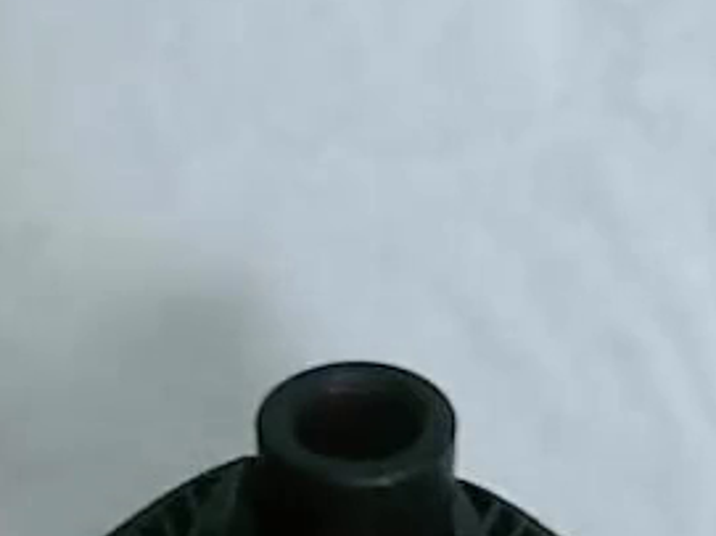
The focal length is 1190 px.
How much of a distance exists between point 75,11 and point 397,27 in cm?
4.0

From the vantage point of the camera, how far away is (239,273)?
15.0 centimetres

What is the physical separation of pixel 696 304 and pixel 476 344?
0.089 ft

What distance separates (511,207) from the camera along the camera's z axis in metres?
0.146

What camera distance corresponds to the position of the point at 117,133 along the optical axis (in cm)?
15.1

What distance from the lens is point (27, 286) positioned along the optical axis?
0.153m

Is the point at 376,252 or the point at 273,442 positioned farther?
the point at 376,252

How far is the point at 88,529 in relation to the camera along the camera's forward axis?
0.153 meters

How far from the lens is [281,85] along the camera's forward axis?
0.149 m

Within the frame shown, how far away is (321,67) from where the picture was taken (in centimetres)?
14.8

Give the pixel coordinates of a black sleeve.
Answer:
[358, 473]

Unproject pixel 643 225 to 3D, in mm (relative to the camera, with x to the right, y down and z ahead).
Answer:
(35, -5, 144)

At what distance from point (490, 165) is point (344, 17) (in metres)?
0.025

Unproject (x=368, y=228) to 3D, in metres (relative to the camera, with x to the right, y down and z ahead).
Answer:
(0.001, -0.005, 0.148)

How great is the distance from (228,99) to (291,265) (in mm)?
22

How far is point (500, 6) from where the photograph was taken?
0.478ft

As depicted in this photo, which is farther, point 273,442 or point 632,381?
point 632,381
